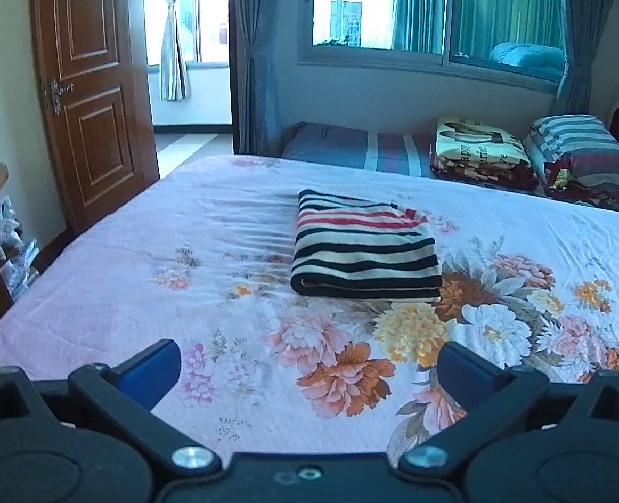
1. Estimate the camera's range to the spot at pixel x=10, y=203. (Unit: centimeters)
Roughly 154.7 cm from the viewpoint.
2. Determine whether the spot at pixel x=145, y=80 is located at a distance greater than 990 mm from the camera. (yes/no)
Yes
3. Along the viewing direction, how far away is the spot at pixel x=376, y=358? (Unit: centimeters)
Roughly 45.8 cm from the viewpoint.
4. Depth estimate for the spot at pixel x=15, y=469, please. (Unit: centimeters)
Maybe 4.6 cm.
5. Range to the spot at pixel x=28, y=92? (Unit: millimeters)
1632 mm or so.
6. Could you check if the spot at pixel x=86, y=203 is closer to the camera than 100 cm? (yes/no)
No
